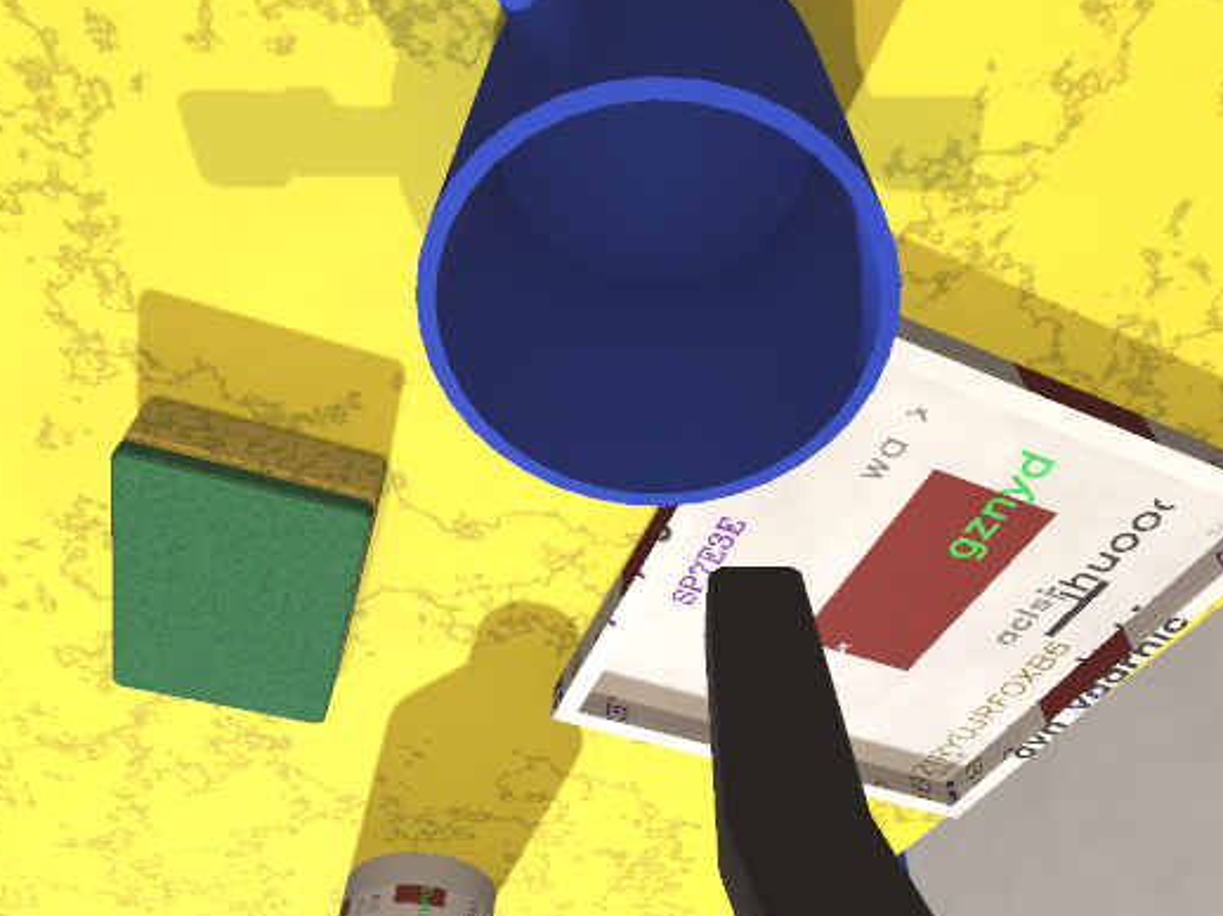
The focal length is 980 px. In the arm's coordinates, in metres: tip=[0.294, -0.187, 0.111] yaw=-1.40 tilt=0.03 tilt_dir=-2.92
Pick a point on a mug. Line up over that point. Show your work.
Mug: at (655, 232)
Going straight down, the gripper lands at: (484, 56)
Gap right in the image ≈ 0.036 m
Gap up in the image ≈ -0.038 m
Image right, in the arm's axes = (cos(yaw), sin(yaw)) = (cos(-1.40), sin(-1.40)) = (0.170, -0.985)
Image up, in the arm's axes = (-sin(yaw), cos(yaw)) = (0.985, 0.170)
Move = gap right · image right + gap up · image up = 0.036 · (0.170, -0.985) + (-0.038) · (0.985, 0.170) = (-0.031, -0.042) m
New position = tip + move = (0.294, -0.187) + (-0.031, -0.042) = (0.263, -0.229) m
Length of the move = √((-0.031)² + (-0.042)²) = 0.052 m
Lined up before moving (within 0.02 m)? 0.052 ≥ 0.02, so no
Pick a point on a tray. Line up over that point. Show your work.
Tray: at (947, 570)
Going straight down, the gripper lands at: (484, 56)
Gap right in the image ≈ 0.130 m
Gap up in the image ≈ -0.151 m
Image right, in the arm's axes = (cos(yaw), sin(yaw)) = (cos(-1.40), sin(-1.40)) = (0.170, -0.985)
Image up, in the arm's axes = (-sin(yaw), cos(yaw)) = (0.985, 0.170)
Move = gap right · image right + gap up · image up = 0.130 · (0.170, -0.985) + (-0.151) · (0.985, 0.170) = (-0.127, -0.154) m
New position = tip + move = (0.294, -0.187) + (-0.127, -0.154) = (0.167, -0.341) m
Length of the move = √((-0.127)² + (-0.154)²) = 0.200 m
Lined up before moving (within 0.02 m)? 0.200 ≥ 0.02, so no
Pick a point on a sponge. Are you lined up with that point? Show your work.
Sponge: at (237, 560)
Going straight down, the gripper lands at: (484, 56)
Gap right in the image ≈ -0.078 m
Gap up in the image ≈ -0.125 m
Image right, in the arm's axes = (cos(yaw), sin(yaw)) = (cos(-1.40), sin(-1.40)) = (0.170, -0.985)
Image up, in the arm's axes = (-sin(yaw), cos(yaw)) = (0.985, 0.170)
Move = gap right · image right + gap up · image up = -0.078 · (0.170, -0.985) + (-0.125) · (0.985, 0.170) = (-0.136, 0.056) m
New position = tip + move = (0.294, -0.187) + (-0.136, 0.056) = (0.158, -0.131) m
Length of the move = √((-0.136)² + 0.056²) = 0.147 m
Lined up (within 0.02 m)? 0.147 ≥ 0.02, so no
